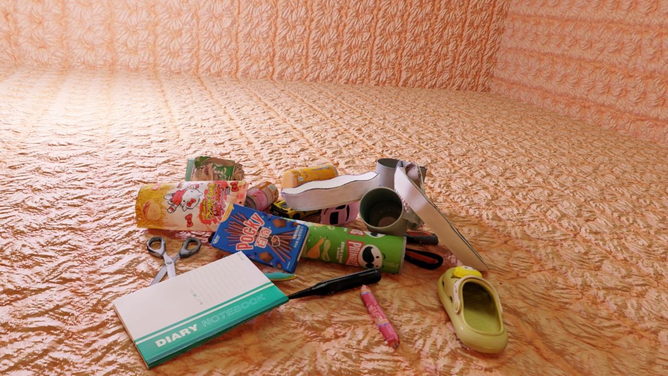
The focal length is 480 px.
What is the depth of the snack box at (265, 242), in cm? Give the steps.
Edge pixels: (219, 223), (301, 251)
Actual size across the line of sight ≈ 15.2 cm
Apparent size = √((301 − 219)² + (251 − 223)²) = 87 px
Depth = focal length × actual size ÷ apparent size = 480 × 15.2 ÷ 87 = 83.9 cm
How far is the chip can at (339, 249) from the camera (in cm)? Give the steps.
Edge pixels: (286, 219), (405, 239)
Actual size across the line of sight ≈ 22.1 cm
Apparent size = √((405 − 286)² + (239 − 219)²) = 121 px
Depth = focal length × actual size ÷ apparent size = 480 × 22.1 ÷ 121 = 87.7 cm
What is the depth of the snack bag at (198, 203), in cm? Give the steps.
Edge pixels: (135, 204), (243, 204)
Actual size across the line of sight ≈ 20.9 cm
Apparent size = 243 − 135 = 108 px
Depth = focal length × actual size ÷ apparent size = 480 × 20.9 ÷ 108 = 92.9 cm
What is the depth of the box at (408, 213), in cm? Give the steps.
Edge pixels: (409, 162), (411, 230)
Actual size across the line of sight ≈ 15.3 cm
Apparent size = √((411 − 409)² + (230 − 162)²) = 68 px
Depth = focal length × actual size ÷ apparent size = 480 × 15.3 ÷ 68 = 108.0 cm
